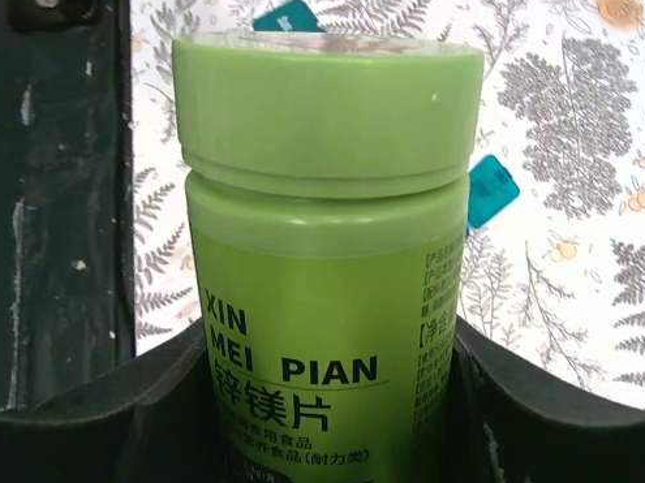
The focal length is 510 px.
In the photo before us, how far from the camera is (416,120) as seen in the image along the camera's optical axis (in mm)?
67

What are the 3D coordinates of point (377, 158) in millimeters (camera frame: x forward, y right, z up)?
(67, 7, 11)

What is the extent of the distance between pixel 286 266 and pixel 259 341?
0.015 meters

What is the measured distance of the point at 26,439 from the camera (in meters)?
0.046

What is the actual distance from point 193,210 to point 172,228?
266 mm

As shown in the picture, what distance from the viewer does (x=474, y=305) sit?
11.88 inches

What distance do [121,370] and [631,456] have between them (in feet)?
0.261

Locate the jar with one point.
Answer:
(325,288)

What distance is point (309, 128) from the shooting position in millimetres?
64

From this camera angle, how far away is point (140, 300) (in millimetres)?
322

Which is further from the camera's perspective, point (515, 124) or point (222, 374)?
point (515, 124)

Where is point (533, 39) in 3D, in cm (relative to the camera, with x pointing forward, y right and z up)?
(34.6, 14.5, 13.9)

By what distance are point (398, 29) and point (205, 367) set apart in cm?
32.1

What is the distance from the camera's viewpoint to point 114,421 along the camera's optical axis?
2.48 inches

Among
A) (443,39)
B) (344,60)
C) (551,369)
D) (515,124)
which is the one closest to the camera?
(344,60)

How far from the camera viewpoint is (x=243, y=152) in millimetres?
68

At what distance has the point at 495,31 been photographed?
35.1cm
